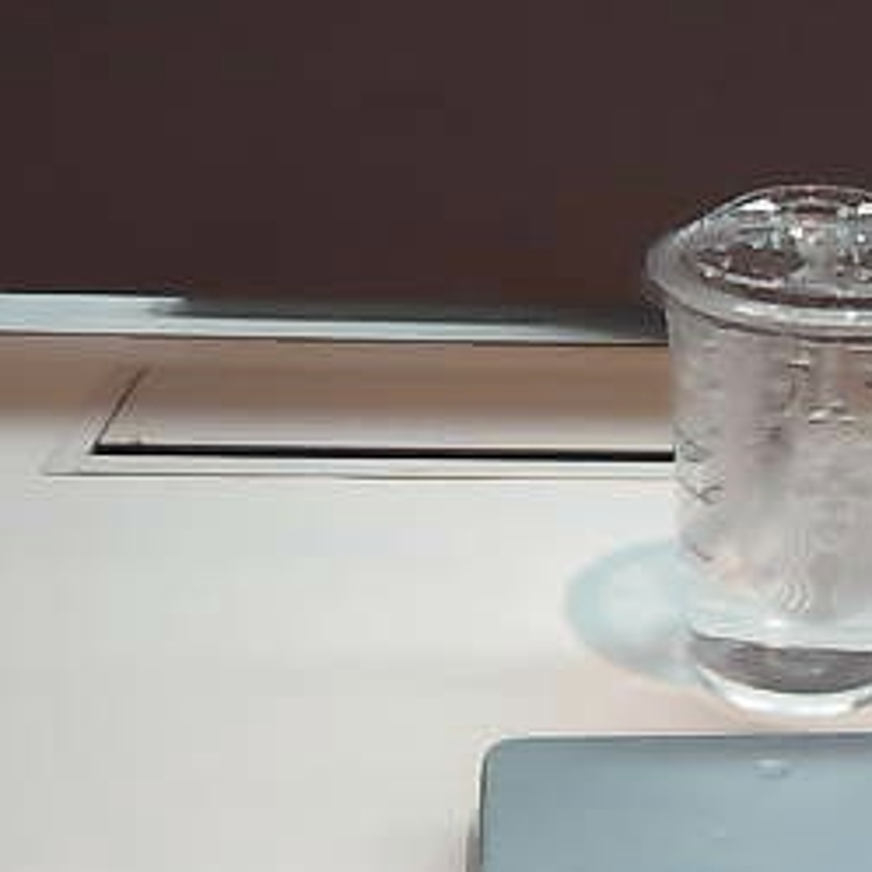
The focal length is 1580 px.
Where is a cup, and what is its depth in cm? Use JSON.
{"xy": [828, 313], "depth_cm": 38.9}
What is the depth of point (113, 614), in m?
0.49
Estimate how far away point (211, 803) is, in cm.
40.3
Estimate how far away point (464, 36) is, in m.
0.66
